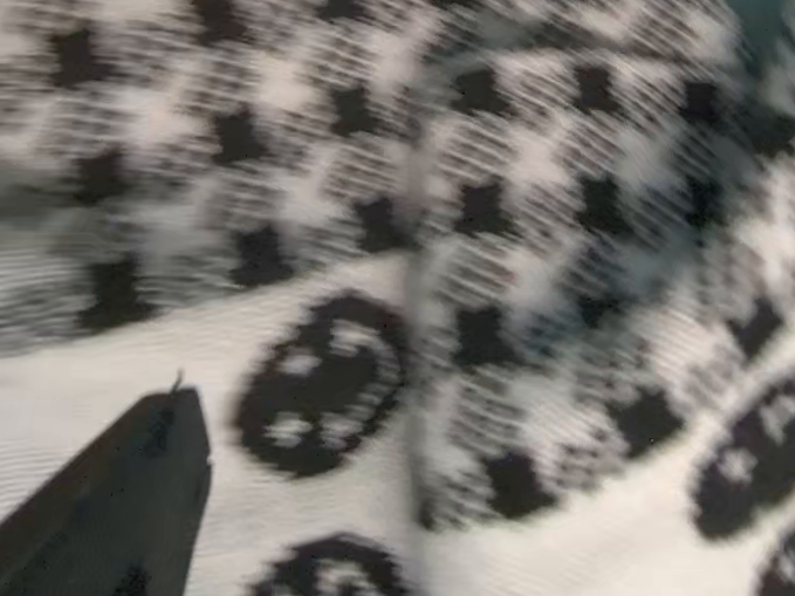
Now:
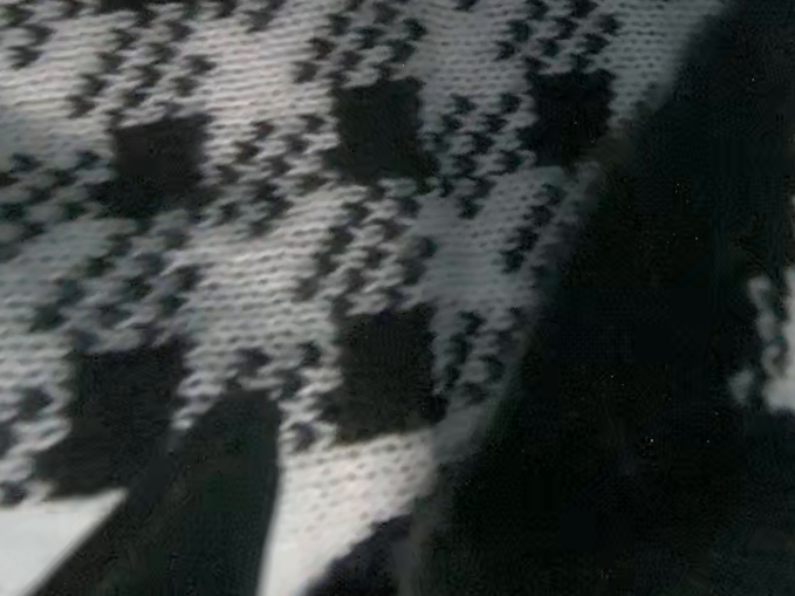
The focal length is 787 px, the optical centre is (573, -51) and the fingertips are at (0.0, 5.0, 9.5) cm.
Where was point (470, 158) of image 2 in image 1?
[290, 142]
